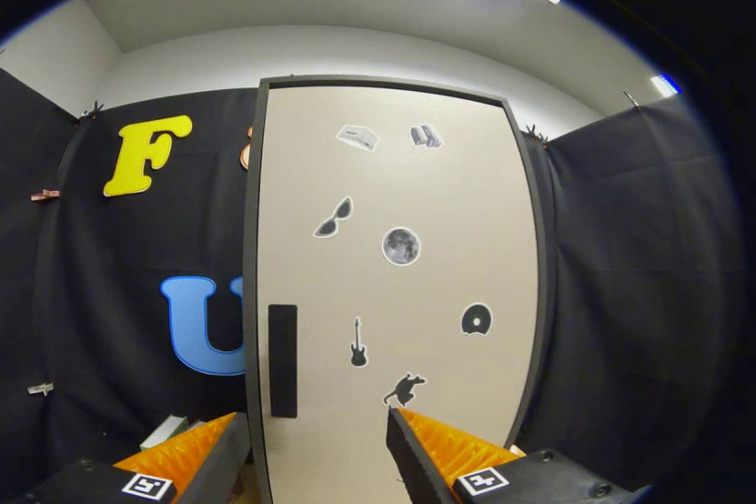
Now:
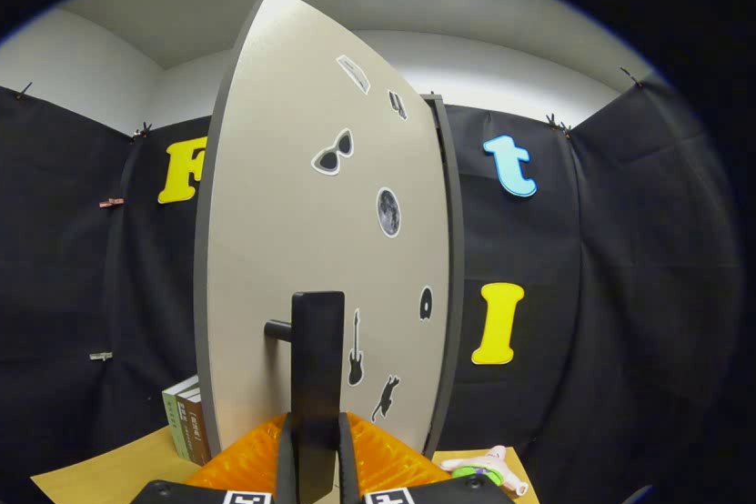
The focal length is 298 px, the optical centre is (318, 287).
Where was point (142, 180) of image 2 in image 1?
[85, 168]
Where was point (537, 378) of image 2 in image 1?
hidden
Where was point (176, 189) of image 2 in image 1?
[126, 179]
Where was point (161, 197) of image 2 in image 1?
[107, 189]
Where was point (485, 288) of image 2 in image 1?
hidden
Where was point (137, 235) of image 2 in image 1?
[75, 236]
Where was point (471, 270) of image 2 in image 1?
hidden
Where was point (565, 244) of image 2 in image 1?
hidden
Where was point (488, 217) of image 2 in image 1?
hidden
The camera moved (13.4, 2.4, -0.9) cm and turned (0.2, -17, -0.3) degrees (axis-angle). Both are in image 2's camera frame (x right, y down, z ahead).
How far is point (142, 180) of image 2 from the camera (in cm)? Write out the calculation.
Same point in image 1: (85, 168)
Lens distortion: too large to triangulate
Estimated depth ≈ 97.8 cm
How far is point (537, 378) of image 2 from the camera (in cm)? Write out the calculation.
Same point in image 1: hidden, so can't triangulate
Estimated depth ≈ 86.1 cm
